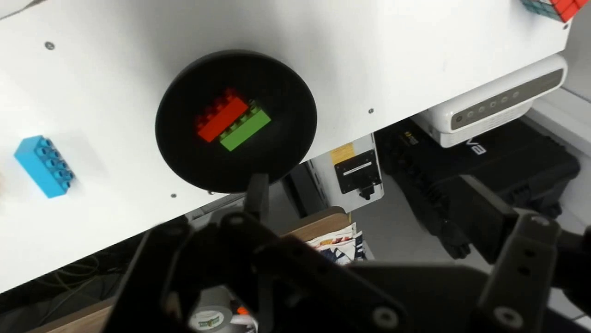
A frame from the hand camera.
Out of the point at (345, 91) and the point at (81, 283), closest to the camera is the point at (345, 91).
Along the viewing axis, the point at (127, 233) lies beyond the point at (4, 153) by 12 cm.
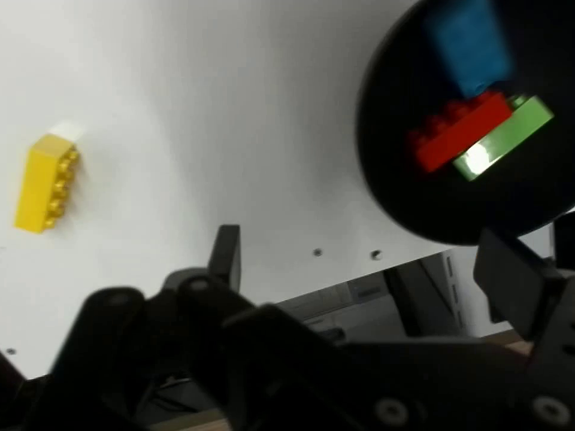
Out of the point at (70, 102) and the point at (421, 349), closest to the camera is the point at (421, 349).
